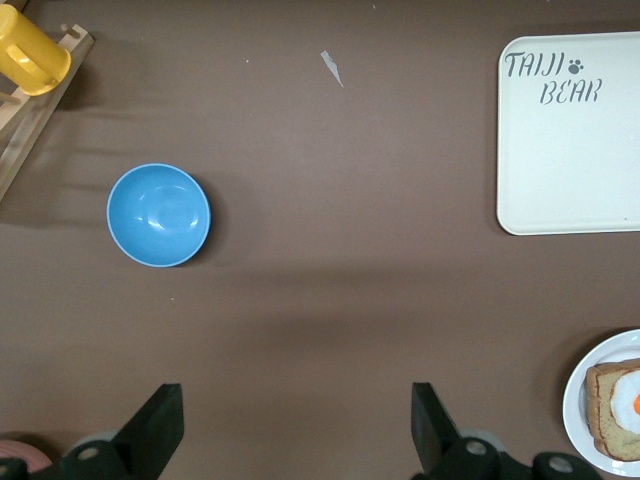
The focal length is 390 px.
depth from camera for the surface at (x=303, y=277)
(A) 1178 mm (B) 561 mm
(B) 561 mm
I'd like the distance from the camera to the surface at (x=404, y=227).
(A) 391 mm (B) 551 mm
(B) 551 mm
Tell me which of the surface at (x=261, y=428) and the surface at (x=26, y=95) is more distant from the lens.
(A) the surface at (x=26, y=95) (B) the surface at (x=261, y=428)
(B) the surface at (x=261, y=428)
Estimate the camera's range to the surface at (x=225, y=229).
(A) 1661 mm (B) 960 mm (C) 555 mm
(C) 555 mm
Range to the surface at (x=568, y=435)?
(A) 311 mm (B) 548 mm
(B) 548 mm
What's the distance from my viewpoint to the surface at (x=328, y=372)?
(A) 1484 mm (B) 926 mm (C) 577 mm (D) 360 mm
(C) 577 mm
